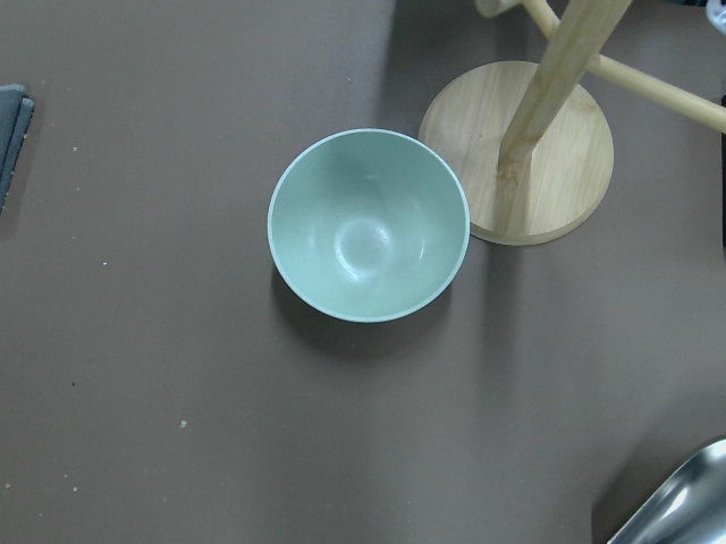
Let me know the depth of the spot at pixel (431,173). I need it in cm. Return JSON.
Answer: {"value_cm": 36.3}
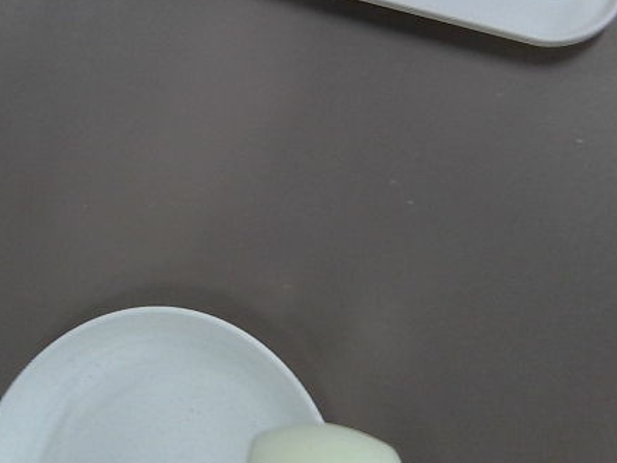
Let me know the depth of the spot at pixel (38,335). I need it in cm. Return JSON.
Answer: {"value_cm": 37.0}
